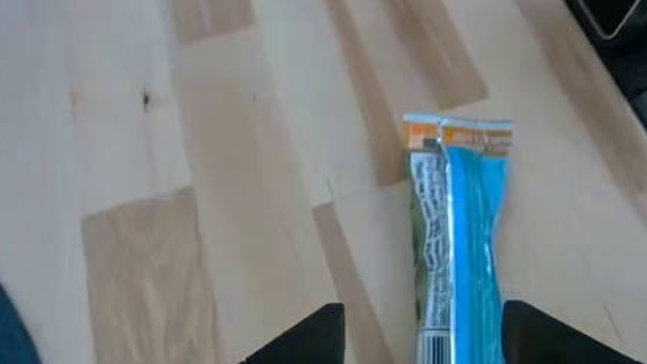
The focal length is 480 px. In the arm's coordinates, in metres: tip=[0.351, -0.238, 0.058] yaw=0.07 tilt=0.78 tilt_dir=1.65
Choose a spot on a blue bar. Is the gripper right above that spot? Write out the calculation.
Blue bar: pixel (465, 306)
Spot straight below the gripper: (417, 359)
Error right in the image ≈ 0.015 m
Error up in the image ≈ 0.016 m
Image right, in the arm's axes = (cos(yaw), sin(yaw)) = (cos(0.07), sin(0.07)) = (0.998, 0.070)
Image up, in the arm's axes = (-sin(yaw), cos(yaw)) = (-0.070, 0.998)
Move = error right * image right + error up * image up = 0.015 * (0.998, 0.070) + 0.016 * (-0.070, 0.998) = (0.014, 0.017) m
New position = tip + move = (0.351, -0.238) + (0.014, 0.017) = (0.365, -0.221) m
Distance to move = sqrt(0.014^2 + 0.017^2) = 0.022 m
Lined up (within 0.02 m)? 0.022 >= 0.02, so no
